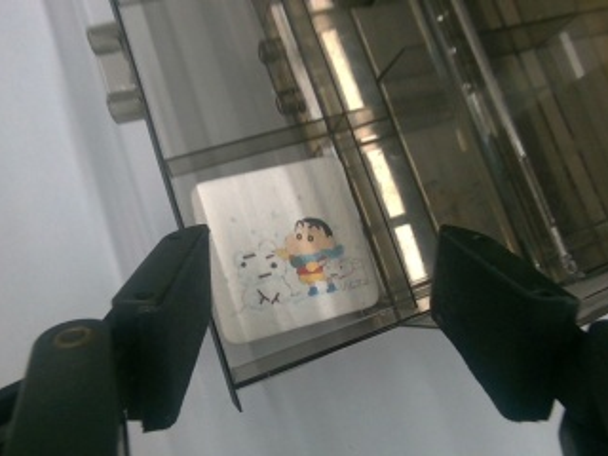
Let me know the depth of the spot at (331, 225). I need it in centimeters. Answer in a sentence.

The spot at (331, 225) has a depth from the camera of 15 cm.

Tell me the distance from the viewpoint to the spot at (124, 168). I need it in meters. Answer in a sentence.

The spot at (124, 168) sits 0.17 m from the camera.

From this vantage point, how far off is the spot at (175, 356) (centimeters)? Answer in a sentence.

The camera sees the spot at (175, 356) at a depth of 7 cm.

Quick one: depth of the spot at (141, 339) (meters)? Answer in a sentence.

Seen from the camera, the spot at (141, 339) lies at a depth of 0.06 m.

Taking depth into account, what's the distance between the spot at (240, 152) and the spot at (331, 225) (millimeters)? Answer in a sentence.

As the crow flies, the spot at (240, 152) to the spot at (331, 225) is 64 mm.

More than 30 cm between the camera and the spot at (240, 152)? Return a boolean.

False

